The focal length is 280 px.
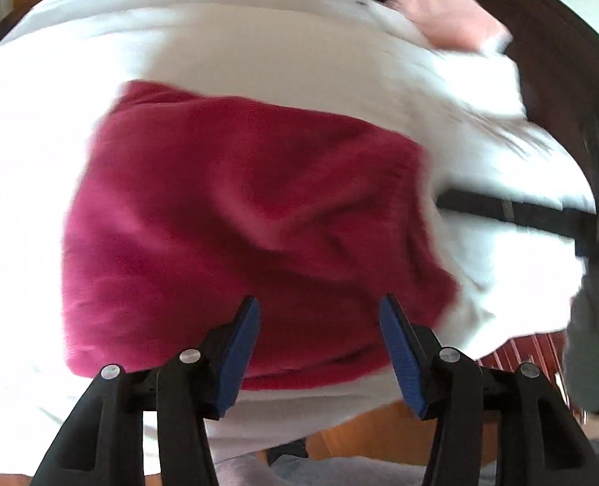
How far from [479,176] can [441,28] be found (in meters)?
1.014

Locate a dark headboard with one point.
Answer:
(577, 62)

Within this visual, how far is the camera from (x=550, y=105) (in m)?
0.588

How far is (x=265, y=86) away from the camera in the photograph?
367 mm

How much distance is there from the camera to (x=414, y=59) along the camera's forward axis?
541 mm

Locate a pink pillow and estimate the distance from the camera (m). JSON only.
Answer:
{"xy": [453, 25], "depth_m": 0.808}

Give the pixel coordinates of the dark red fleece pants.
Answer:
[240,223]

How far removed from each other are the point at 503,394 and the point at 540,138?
75.1 centimetres

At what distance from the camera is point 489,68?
22.66 inches

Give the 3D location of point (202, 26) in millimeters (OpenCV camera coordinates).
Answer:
(-183, -381, 379)

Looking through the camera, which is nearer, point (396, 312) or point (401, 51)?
point (396, 312)

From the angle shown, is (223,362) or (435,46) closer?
(223,362)

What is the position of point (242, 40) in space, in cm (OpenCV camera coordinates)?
(-10.5, -34.2, 39.1)

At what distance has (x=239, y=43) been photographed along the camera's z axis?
15.19 inches

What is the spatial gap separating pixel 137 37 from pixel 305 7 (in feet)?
2.920

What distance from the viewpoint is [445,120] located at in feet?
1.389

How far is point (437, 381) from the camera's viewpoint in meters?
0.070

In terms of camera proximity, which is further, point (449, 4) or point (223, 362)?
point (449, 4)

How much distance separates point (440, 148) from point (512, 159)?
14.8 cm

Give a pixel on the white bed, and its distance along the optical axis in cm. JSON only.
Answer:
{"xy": [231, 43], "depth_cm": 38.1}

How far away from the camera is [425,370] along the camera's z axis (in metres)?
0.074
